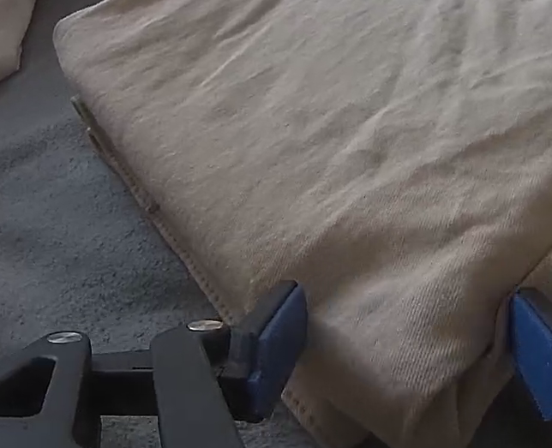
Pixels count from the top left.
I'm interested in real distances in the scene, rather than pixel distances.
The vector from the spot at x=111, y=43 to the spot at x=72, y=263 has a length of 3.6 in.
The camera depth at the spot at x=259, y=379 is 4.2 in.
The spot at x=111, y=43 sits 10.1 in from the camera.
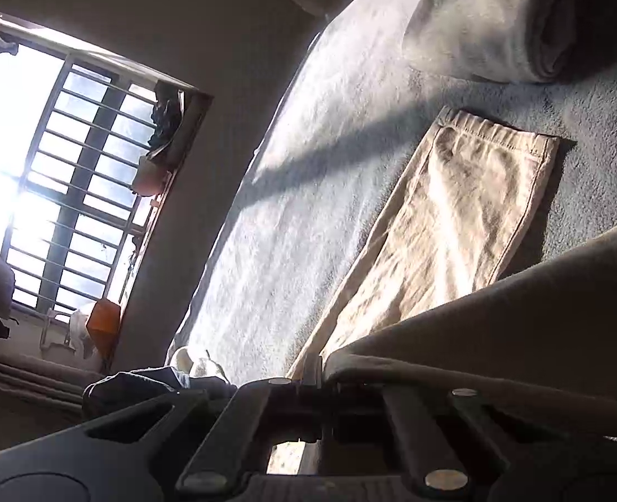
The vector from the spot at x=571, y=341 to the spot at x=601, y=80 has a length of 8.6 in.
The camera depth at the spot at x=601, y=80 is 8.9 in.
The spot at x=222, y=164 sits 65.5 in from the camera.
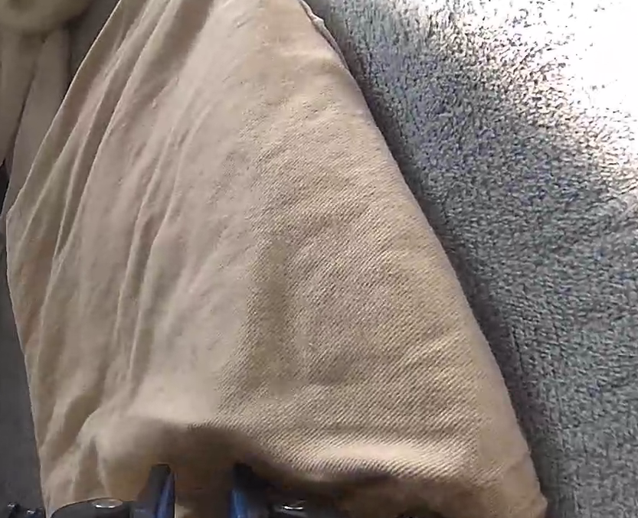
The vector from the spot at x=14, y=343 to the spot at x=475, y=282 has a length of 18.3 in.
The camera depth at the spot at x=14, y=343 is 18.4 in.
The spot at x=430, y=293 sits 4.6 in from the camera.
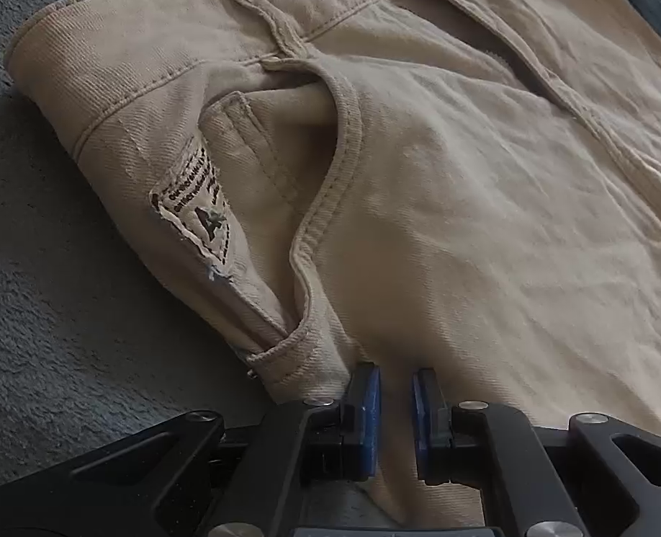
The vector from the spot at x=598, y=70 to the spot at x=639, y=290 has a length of 5.5 in.
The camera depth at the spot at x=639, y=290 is 8.7 in.
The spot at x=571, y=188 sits 8.7 in from the camera.
